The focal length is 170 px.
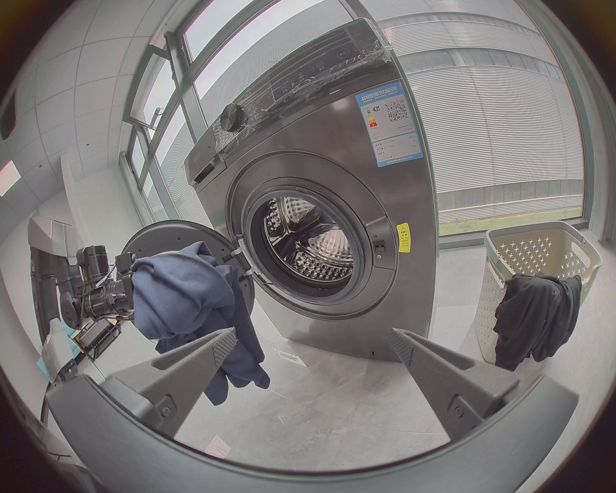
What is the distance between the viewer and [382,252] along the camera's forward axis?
0.300 meters

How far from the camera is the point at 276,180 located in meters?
0.330

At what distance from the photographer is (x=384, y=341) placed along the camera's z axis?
418 mm

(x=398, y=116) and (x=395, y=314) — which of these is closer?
(x=398, y=116)

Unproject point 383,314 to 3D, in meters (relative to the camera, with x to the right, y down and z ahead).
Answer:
(0.183, 0.168, 0.367)

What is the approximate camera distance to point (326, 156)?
0.255 metres

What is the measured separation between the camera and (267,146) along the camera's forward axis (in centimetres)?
28.6

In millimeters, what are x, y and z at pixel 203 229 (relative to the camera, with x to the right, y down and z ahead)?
(-297, -45, 423)

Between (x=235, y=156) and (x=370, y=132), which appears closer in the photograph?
(x=370, y=132)

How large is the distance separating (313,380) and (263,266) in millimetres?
466

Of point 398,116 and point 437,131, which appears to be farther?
point 437,131

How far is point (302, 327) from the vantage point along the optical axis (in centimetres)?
57.8

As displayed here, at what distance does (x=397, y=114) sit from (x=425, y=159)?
7.5 cm

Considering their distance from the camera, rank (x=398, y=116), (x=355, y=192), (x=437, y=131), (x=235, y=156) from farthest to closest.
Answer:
(x=437, y=131)
(x=235, y=156)
(x=355, y=192)
(x=398, y=116)

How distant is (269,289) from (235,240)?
0.199 m

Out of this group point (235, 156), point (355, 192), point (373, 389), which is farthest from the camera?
point (373, 389)

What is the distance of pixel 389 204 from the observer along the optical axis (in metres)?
0.247

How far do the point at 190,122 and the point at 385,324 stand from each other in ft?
6.309

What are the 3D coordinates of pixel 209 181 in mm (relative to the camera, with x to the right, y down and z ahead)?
(-280, -183, 411)

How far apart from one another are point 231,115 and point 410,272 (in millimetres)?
482

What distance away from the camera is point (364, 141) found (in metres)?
0.214

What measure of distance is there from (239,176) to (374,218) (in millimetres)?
311

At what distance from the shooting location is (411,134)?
0.592 feet
